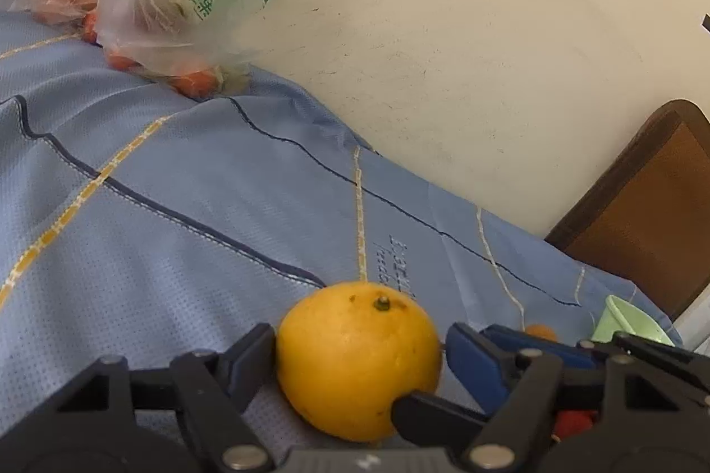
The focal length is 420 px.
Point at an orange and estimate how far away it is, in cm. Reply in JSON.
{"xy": [356, 346], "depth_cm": 13.0}
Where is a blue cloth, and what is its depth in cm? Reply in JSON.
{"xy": [228, 217], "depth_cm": 21.3}
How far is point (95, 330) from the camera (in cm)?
12.0
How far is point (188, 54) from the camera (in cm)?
28.0
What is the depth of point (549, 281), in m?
0.45
